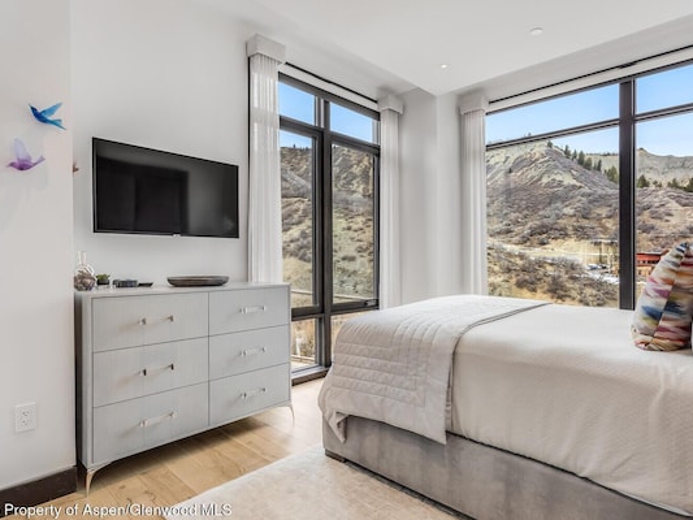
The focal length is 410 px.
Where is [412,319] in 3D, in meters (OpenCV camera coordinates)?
(0.30, 0.26, 1.83)

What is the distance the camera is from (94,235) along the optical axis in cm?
234

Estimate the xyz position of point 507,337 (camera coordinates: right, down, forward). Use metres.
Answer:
(0.61, 0.29, 1.52)

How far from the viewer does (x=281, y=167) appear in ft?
11.0

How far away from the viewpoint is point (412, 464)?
169 centimetres

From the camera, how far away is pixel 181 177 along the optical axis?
256 cm

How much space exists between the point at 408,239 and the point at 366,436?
2.60 m

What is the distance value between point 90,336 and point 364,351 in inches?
46.9

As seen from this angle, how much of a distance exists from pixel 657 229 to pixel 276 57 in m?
3.26

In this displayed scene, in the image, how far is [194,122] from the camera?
9.09ft

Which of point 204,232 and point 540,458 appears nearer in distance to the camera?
point 540,458

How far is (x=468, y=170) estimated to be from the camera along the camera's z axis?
13.5 feet

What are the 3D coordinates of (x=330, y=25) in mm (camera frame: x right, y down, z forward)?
(-95, -1511, 2648)

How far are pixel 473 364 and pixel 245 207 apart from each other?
2056mm

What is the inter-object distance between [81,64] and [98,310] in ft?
4.62

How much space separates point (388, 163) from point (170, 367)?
9.31ft

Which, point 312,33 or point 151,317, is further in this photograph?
point 312,33

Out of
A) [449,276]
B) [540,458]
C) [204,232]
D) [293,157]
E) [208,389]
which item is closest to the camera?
[540,458]

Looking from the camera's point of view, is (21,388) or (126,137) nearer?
(21,388)

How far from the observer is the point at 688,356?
119cm

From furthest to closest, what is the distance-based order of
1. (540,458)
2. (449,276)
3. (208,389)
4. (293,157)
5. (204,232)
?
1. (449,276)
2. (293,157)
3. (204,232)
4. (208,389)
5. (540,458)

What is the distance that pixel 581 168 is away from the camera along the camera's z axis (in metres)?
3.58

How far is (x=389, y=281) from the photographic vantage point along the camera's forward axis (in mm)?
4093
